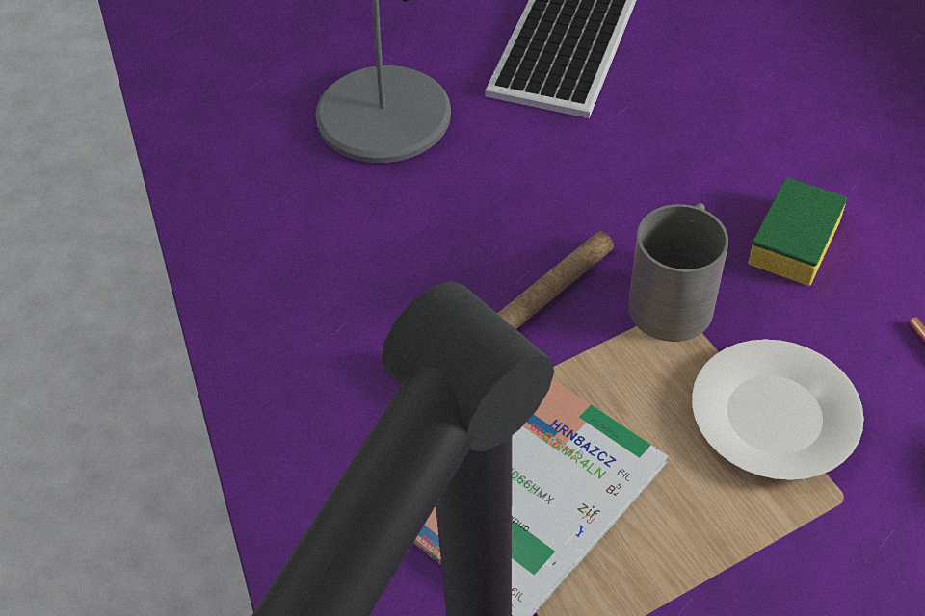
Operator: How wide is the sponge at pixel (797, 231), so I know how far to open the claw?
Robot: 0.2 ft
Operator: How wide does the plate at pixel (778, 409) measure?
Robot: 0.5 ft
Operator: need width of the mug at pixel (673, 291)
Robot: 0.3 ft
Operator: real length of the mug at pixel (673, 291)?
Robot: 0.5 ft
